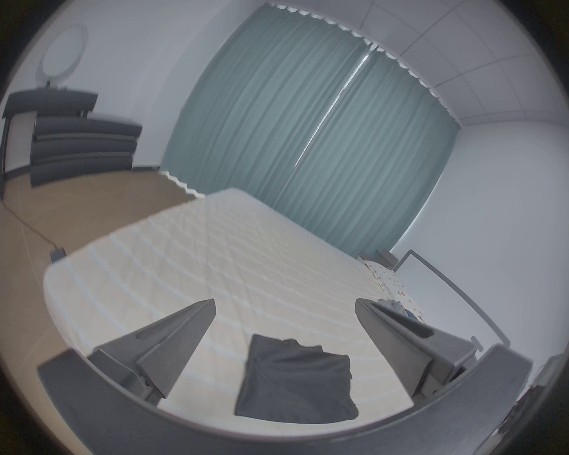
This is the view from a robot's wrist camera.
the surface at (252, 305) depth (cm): 42.9
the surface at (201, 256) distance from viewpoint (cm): 47.2
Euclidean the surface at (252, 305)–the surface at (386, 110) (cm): 221.7
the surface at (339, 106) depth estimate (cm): 135.0
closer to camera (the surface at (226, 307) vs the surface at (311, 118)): surface at (226, 307)
